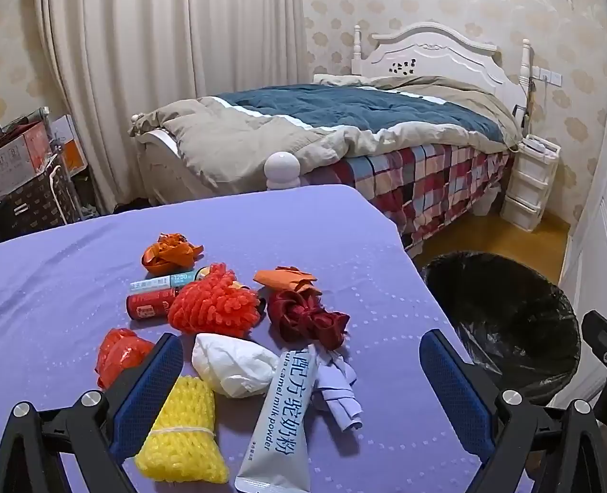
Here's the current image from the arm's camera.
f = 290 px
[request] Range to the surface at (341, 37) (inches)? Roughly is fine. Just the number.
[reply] 86
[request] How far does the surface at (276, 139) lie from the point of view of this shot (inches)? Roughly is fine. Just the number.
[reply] 22
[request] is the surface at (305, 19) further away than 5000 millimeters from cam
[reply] nope
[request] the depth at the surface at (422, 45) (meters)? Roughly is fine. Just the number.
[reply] 1.74
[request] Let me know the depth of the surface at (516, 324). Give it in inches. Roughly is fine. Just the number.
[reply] 15
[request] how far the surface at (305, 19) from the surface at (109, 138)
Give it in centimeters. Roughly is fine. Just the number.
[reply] 189
